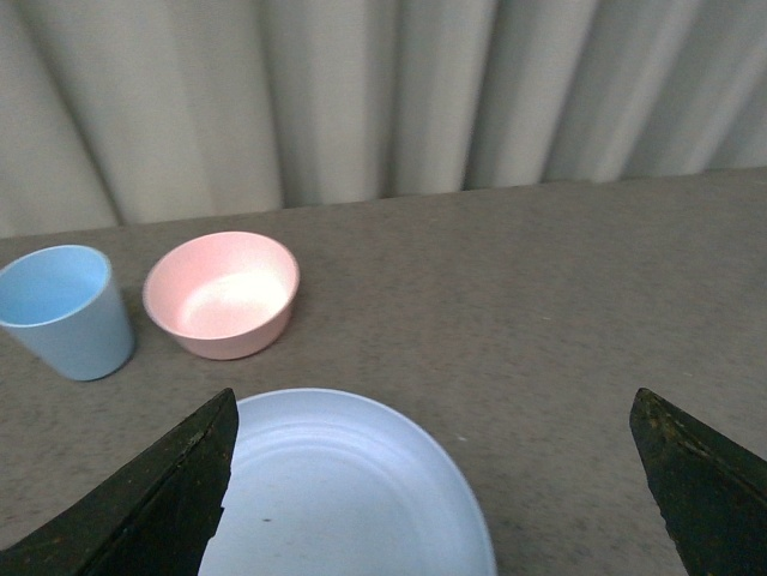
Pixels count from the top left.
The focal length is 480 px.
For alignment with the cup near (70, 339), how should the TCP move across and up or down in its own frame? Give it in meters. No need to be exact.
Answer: left by 0.22 meters, down by 0.12 meters
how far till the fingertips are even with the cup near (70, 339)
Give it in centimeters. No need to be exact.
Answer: about 19 centimeters
